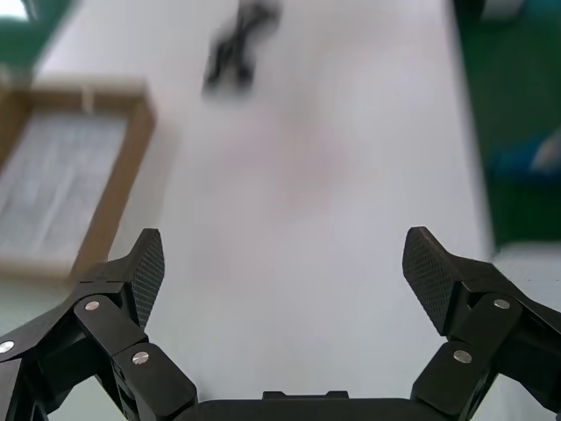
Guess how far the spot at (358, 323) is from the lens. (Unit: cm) 36.2 cm, roughly.
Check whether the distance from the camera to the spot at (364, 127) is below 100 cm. yes
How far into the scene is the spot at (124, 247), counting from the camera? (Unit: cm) Roughly 40.3 cm.
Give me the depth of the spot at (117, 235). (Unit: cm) The spot at (117, 235) sits about 41.2 cm away.
